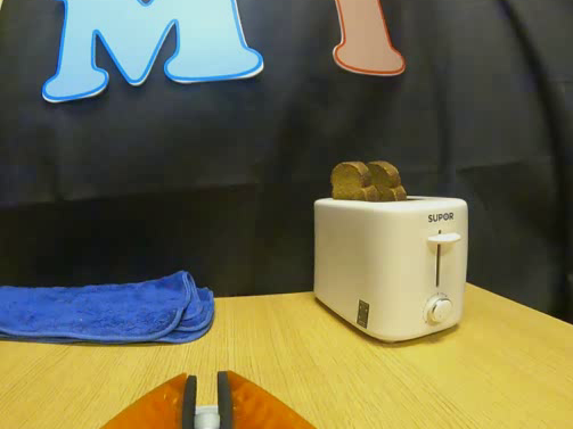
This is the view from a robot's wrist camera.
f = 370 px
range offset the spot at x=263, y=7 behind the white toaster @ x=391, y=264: 7in
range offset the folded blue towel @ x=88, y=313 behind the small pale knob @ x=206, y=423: 12in
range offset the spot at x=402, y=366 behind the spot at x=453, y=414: 4in
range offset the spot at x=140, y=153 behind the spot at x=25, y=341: 7in
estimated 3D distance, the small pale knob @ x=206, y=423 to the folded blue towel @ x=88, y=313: 15in
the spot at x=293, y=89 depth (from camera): 21in
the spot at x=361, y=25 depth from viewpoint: 22in
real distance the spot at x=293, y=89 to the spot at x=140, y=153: 10in
